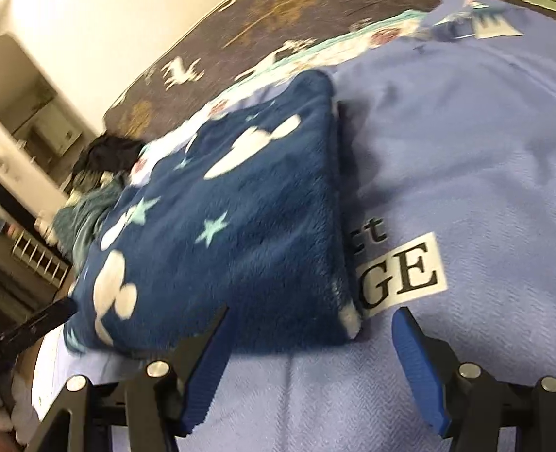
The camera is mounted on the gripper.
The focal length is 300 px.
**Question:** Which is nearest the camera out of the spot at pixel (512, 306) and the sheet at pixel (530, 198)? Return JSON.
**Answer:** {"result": "spot at pixel (512, 306)"}

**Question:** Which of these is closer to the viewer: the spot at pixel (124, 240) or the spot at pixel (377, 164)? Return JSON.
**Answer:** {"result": "spot at pixel (377, 164)"}

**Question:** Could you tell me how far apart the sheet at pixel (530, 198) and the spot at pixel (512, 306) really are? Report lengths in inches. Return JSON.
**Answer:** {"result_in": 2.7}

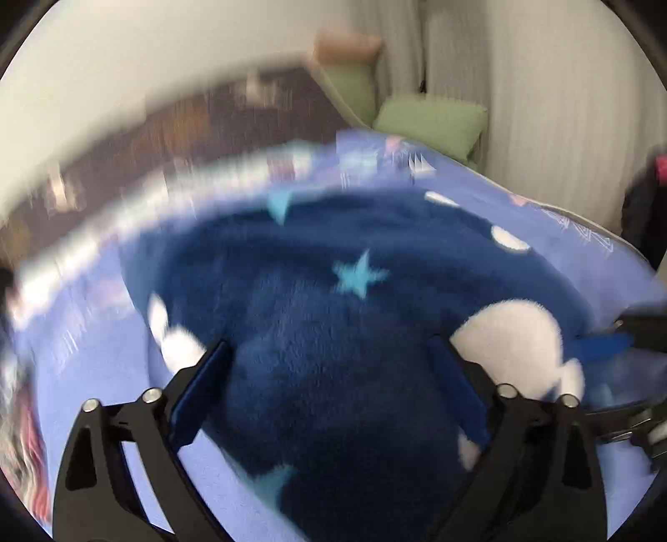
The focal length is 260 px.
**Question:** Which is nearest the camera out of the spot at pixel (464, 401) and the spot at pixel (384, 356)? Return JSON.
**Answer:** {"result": "spot at pixel (464, 401)"}

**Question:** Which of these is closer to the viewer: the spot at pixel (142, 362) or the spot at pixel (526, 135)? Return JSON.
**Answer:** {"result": "spot at pixel (142, 362)"}

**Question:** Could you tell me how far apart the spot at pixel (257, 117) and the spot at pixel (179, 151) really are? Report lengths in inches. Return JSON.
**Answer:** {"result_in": 13.4}

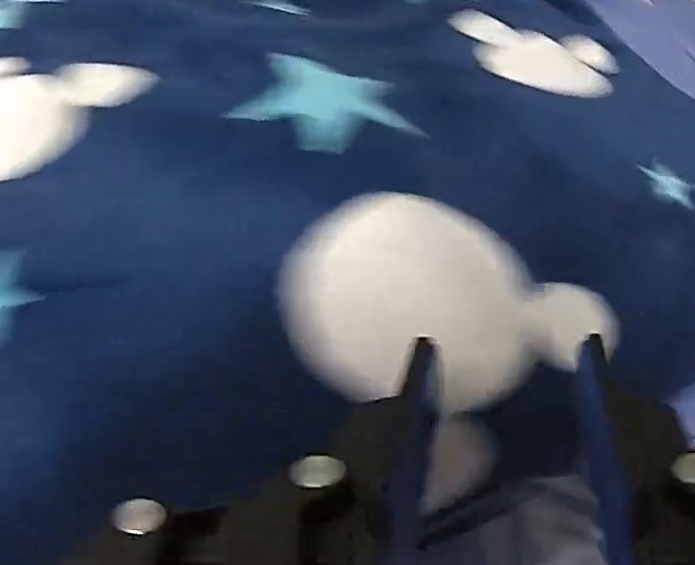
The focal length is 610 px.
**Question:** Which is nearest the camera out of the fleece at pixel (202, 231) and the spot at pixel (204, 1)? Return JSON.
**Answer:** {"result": "fleece at pixel (202, 231)"}

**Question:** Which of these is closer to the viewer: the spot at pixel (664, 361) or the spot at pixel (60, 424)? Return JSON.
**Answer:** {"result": "spot at pixel (60, 424)"}

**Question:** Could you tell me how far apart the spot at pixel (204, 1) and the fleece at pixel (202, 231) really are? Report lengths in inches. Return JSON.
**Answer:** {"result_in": 5.8}

